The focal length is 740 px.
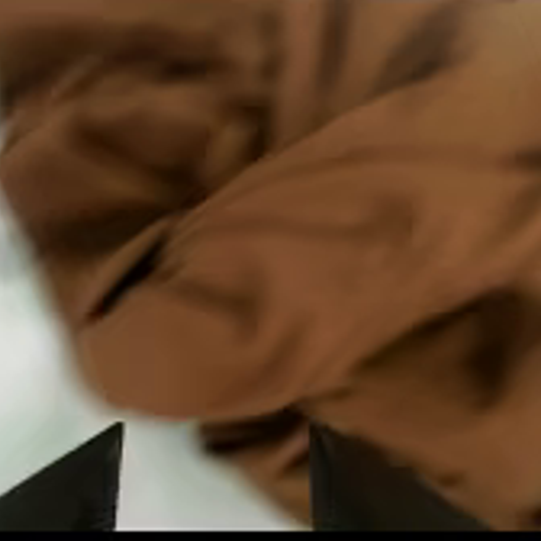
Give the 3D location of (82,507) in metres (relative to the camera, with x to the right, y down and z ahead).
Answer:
(-0.038, 0.048, 0.145)

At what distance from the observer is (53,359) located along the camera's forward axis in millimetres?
317

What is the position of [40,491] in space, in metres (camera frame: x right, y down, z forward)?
(-0.045, 0.044, 0.141)

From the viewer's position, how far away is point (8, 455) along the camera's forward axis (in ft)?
1.016

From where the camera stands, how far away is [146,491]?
32.0cm

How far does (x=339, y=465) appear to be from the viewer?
167 millimetres

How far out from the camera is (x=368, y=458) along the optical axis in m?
0.169

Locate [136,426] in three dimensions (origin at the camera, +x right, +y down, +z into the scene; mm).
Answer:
(-59, 69, 322)

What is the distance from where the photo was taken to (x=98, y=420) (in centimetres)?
31.8

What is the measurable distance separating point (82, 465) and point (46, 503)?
0.022 meters

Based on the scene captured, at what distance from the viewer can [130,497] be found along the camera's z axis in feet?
1.042

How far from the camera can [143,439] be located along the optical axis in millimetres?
322

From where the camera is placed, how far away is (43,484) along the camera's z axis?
144 mm
